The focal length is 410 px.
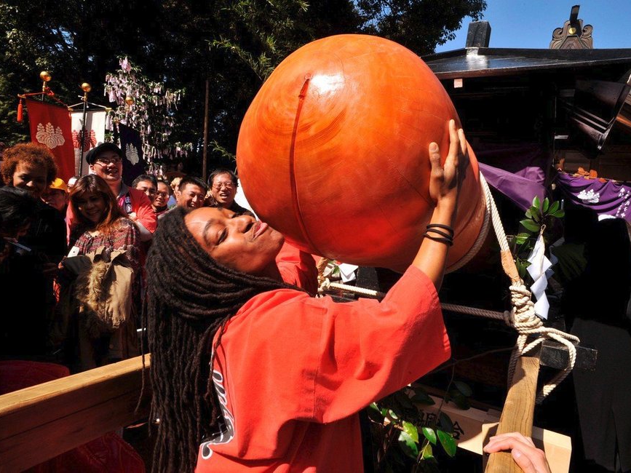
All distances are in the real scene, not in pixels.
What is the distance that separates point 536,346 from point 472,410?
0.39 m

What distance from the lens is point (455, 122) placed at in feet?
4.15

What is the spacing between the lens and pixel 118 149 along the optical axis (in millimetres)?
4162

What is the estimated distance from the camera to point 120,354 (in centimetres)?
297

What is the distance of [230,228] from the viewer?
132 cm

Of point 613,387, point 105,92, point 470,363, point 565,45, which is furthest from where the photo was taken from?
point 105,92

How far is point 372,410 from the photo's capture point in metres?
1.65

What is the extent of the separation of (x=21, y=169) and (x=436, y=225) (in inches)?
130

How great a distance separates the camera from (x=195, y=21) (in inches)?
485

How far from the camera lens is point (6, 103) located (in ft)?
45.4

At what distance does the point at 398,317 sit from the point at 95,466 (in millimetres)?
1502

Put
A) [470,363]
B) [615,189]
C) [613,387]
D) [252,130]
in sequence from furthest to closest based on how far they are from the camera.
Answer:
[615,189] → [613,387] → [470,363] → [252,130]

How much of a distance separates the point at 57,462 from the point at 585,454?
3.08 meters

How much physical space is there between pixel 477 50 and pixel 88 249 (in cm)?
357

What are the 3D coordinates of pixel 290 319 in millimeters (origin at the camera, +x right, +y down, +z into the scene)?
(-64, 217, 1067)

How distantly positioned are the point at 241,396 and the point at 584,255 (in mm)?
2532

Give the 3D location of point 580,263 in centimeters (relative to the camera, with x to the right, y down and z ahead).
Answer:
(175, 18, 265)

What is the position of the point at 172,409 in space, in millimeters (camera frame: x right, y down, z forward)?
(-450, 544, 1305)

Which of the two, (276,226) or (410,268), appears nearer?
(410,268)

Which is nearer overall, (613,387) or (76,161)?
(613,387)

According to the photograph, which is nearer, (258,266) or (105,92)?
(258,266)

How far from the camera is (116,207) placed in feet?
10.5

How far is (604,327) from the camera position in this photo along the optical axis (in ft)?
8.78
